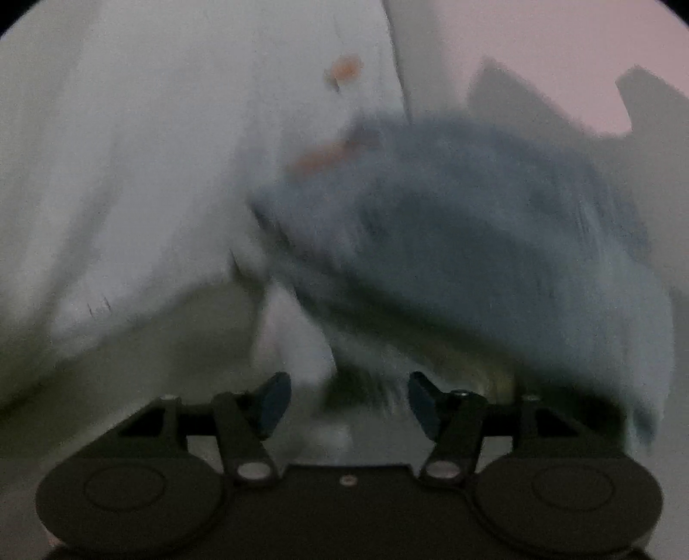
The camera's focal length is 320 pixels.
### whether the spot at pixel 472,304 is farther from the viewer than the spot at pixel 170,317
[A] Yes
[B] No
B

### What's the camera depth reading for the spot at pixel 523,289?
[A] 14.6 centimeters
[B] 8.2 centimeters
A

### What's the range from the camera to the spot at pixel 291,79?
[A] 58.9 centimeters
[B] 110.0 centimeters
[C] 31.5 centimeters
C

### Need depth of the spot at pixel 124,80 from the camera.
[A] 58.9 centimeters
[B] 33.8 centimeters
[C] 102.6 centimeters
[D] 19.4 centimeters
D

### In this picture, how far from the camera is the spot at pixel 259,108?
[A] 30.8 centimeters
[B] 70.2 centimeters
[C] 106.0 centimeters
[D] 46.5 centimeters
A

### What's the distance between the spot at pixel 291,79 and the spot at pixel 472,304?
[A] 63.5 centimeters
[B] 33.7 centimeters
B

